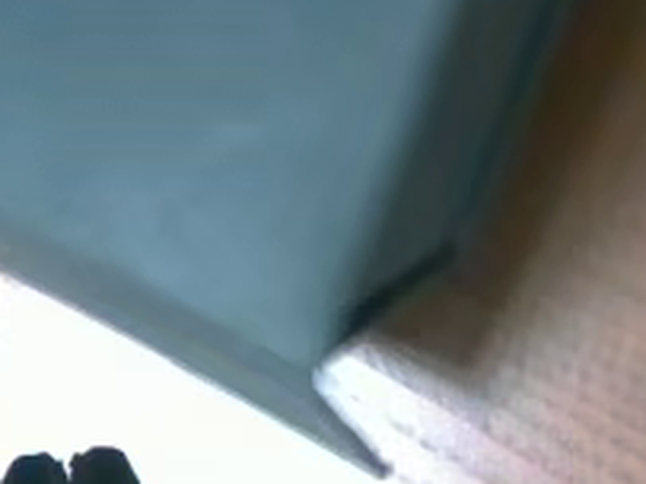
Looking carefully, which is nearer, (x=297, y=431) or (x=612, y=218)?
(x=612, y=218)

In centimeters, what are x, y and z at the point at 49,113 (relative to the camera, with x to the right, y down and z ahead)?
(-3.5, -1.6, 12.9)

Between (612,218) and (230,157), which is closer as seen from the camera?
(230,157)

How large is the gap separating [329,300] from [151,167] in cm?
2.7

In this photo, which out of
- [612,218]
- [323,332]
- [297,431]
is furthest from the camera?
[297,431]

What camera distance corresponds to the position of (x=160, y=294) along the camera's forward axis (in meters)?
0.13

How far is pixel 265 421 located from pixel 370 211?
11.8 centimetres

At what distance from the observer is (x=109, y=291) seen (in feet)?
0.43

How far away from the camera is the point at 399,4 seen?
113mm

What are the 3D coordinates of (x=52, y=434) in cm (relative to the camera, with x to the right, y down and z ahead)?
(-6.4, 4.7, 24.4)

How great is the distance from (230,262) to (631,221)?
98 mm

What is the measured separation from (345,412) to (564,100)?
0.07 meters

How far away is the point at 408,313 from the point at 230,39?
4.08 inches

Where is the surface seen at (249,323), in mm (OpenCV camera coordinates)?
(-9, 9, 123)

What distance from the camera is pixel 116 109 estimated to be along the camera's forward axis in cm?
12.6

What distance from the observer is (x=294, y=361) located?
0.402 ft

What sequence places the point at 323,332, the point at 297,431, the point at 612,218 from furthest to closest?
the point at 297,431
the point at 612,218
the point at 323,332

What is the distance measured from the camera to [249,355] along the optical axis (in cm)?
12.6

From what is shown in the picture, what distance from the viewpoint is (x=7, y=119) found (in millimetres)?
132

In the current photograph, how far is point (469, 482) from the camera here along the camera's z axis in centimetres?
21.5

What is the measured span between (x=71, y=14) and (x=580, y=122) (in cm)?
10.4

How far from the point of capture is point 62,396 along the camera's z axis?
24.2 centimetres

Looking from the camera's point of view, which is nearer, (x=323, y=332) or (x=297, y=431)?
(x=323, y=332)
